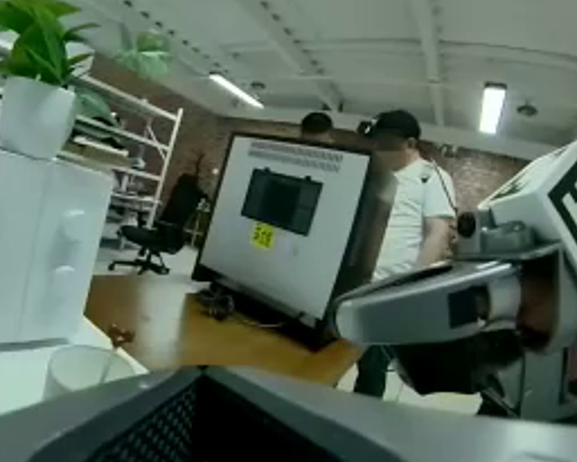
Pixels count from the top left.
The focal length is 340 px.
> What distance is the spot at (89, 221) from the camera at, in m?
0.390 metres
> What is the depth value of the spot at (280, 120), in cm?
471.1 centimetres
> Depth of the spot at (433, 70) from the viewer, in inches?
130.4 inches
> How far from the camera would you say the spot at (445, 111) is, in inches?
177.3 inches
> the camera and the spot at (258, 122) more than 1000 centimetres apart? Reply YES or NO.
NO
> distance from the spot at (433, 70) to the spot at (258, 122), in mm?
2396 millimetres
